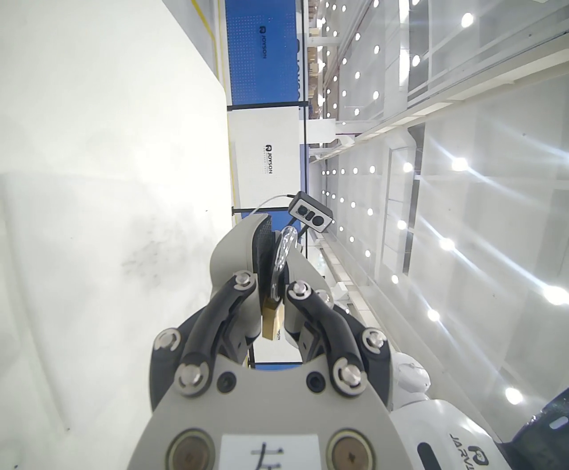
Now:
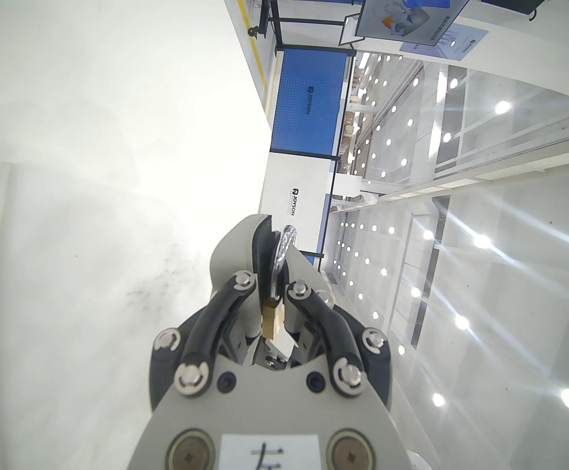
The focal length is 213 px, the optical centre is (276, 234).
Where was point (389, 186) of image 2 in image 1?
[364, 123]
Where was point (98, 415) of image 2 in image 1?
[127, 364]
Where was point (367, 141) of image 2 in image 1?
[335, 78]
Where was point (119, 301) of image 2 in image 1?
[117, 271]
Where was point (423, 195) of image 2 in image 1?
[399, 127]
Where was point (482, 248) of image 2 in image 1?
[459, 171]
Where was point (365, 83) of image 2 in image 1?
[322, 11]
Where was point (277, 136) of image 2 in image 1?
[237, 90]
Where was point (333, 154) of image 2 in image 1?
[300, 99]
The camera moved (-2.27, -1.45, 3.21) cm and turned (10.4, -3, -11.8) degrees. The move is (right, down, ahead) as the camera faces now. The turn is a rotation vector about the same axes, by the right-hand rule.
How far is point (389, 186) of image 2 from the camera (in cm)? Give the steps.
In image 1: (364, 123)
Lens distortion: small
Corrected for the turn = (364, 123) rotated by (-10.4, 3, 11.8) degrees = (387, 186)
Shift in x = 387 - 389 = -2 px, too small to triangulate
Estimated depth ≈ 556.7 cm
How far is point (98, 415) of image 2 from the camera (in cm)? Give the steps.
In image 1: (127, 364)
Lens distortion: too large to triangulate
Estimated depth ≈ 16.4 cm
